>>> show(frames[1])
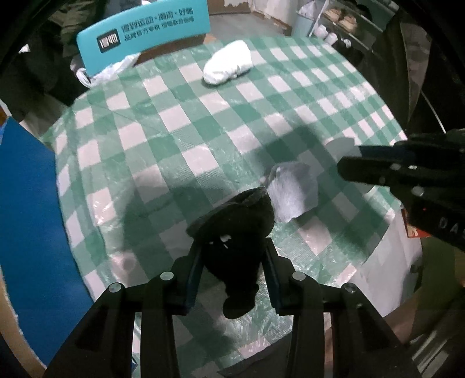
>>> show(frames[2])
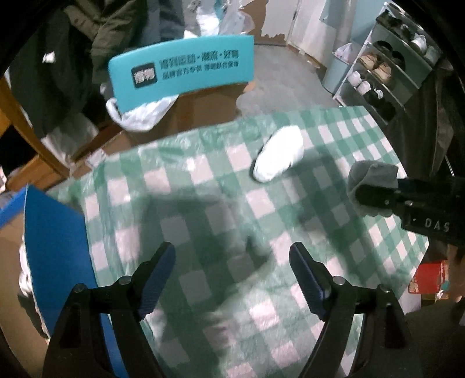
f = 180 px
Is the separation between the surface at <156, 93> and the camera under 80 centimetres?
yep
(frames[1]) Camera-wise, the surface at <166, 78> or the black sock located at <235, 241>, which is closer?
the black sock located at <235, 241>
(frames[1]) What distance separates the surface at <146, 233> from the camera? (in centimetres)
approximately 15.2 centimetres
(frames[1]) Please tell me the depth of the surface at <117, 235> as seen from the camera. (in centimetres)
approximately 14.2 centimetres
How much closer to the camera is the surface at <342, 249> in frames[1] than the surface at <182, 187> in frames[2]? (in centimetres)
5.5 centimetres
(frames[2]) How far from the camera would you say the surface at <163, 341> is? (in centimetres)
approximately 13.8 centimetres
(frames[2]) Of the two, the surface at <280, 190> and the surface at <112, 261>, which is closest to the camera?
the surface at <112, 261>
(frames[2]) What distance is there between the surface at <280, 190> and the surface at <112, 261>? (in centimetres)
approximately 23.8 centimetres
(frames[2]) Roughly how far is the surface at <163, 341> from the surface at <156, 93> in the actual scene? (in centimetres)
approximately 43.6 centimetres
